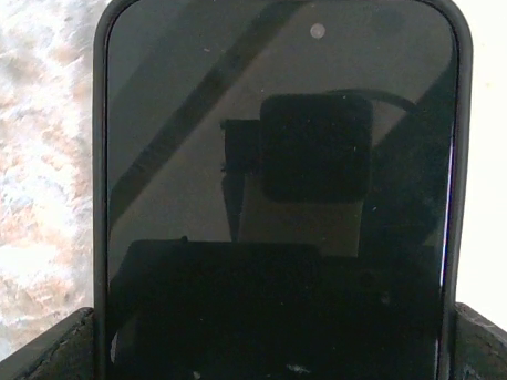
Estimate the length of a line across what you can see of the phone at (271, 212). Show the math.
Physical span ≈ 7.5 cm
Opposite edges: (95, 212), (462, 212)
Apparent span = 462 − 95 = 367 px
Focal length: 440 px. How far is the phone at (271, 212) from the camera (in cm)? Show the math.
Depth = focal length × physical span ÷ apparent span = 440 × 7.5 ÷ 367 = 9.0 cm
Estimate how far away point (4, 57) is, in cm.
9.5
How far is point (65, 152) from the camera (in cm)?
9.7
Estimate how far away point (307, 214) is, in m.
0.09
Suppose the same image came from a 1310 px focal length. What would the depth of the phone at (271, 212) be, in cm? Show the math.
Depth = focal length × physical span ÷ apparent span = 1310 × 7.5 ÷ 367 = 26.8 cm
